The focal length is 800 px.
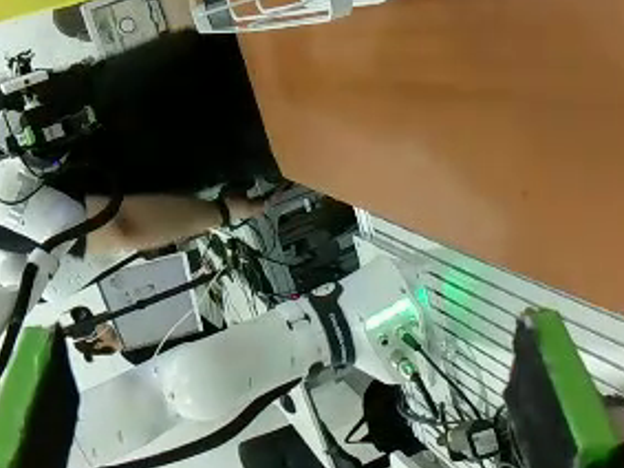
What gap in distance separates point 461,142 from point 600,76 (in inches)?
8.75

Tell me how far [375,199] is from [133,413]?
0.458 m

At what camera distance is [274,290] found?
2326 millimetres

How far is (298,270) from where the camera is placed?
7.775 ft

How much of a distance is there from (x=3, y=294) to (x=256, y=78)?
542 mm

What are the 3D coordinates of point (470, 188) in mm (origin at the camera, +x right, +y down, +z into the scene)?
(144, -40, 724)

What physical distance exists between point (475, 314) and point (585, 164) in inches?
16.74

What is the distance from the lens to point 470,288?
934mm

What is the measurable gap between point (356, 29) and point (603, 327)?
1.314 ft

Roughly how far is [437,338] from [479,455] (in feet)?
0.564

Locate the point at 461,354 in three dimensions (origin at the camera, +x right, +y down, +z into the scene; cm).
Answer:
(19.5, 15.9, 103.9)

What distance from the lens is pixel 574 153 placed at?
21.93 inches

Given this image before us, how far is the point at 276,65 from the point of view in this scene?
1.181 meters

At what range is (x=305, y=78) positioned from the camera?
1067 mm

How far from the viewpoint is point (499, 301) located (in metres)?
0.878

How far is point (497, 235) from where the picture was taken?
0.711m

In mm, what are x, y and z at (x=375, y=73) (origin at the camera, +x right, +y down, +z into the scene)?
(68, -168, 840)

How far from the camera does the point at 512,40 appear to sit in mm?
578
